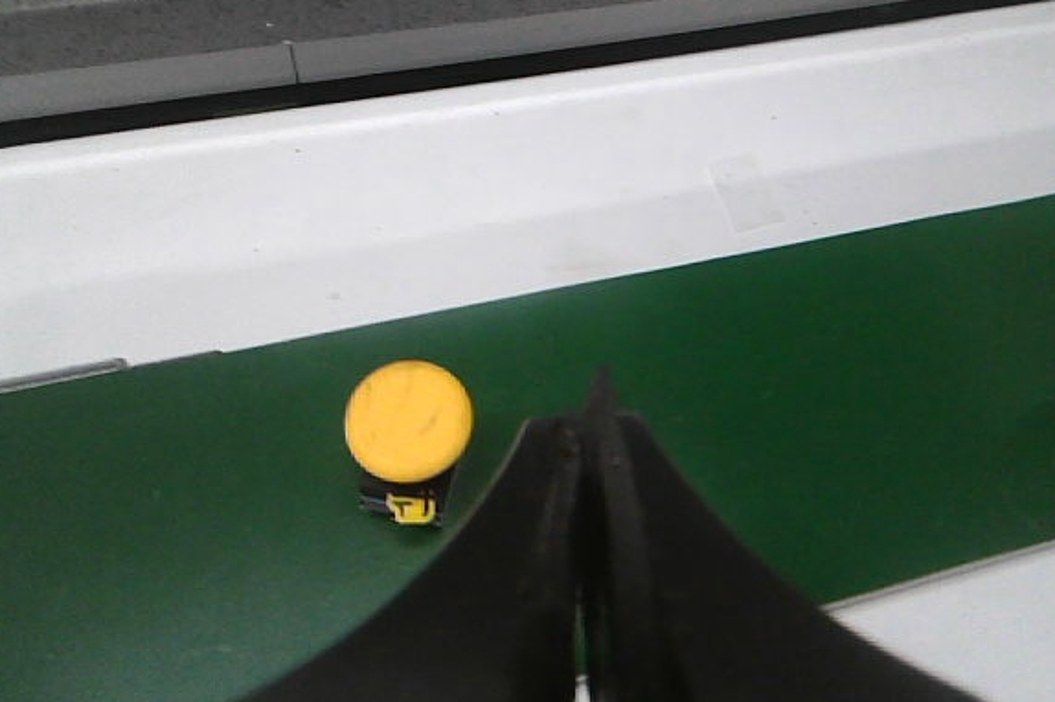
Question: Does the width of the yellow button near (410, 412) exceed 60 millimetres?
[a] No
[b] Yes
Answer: a

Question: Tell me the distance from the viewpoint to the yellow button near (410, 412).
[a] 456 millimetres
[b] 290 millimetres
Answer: b

